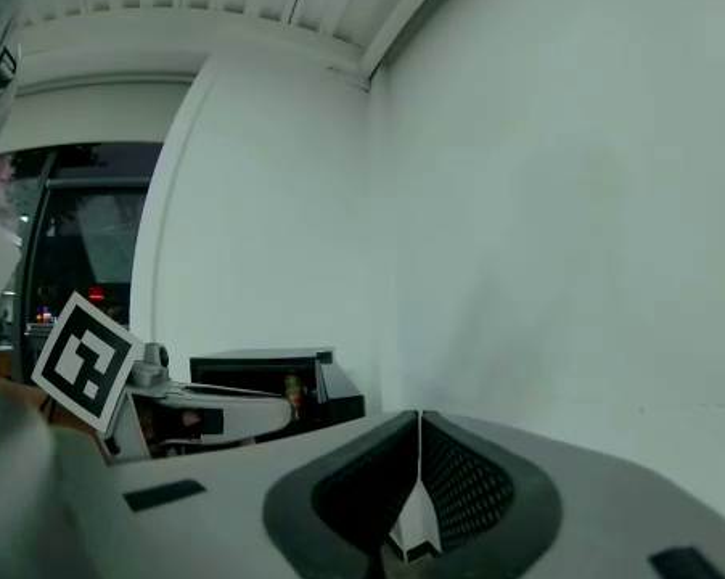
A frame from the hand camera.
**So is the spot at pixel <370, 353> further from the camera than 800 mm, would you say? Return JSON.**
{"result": true}

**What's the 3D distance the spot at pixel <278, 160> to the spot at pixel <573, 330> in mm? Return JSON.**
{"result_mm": 1327}

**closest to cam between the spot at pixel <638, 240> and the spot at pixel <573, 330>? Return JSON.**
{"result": "spot at pixel <638, 240>"}

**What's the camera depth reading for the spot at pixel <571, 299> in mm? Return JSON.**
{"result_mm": 363}

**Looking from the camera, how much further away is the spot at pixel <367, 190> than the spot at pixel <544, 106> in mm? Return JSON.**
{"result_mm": 858}

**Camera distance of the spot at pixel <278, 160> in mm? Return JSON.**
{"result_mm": 1117}

